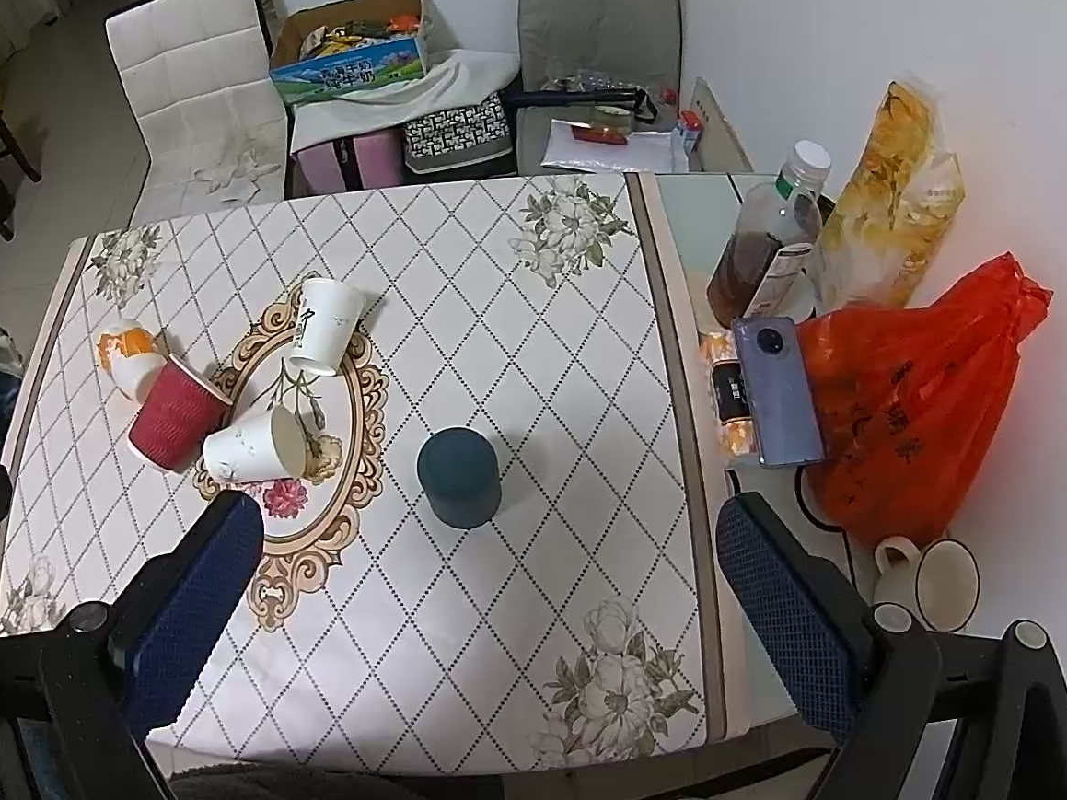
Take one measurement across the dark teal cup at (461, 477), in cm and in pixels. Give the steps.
Physical size ≈ 6.7 cm
Edges: (422, 491), (499, 465)
Apparent size = √((499 - 422)² + (491 - 465)²) = 81 px
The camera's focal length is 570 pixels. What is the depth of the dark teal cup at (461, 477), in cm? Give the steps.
Depth = focal length × physical size / apparent size = 570 × 6.7 / 81 = 47.1 cm
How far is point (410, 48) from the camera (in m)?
1.06
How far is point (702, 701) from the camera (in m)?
0.41
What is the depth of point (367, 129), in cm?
116.3
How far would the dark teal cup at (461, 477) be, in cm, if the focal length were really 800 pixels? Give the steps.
Depth = focal length × physical size / apparent size = 800 × 6.7 / 81 = 66.2 cm
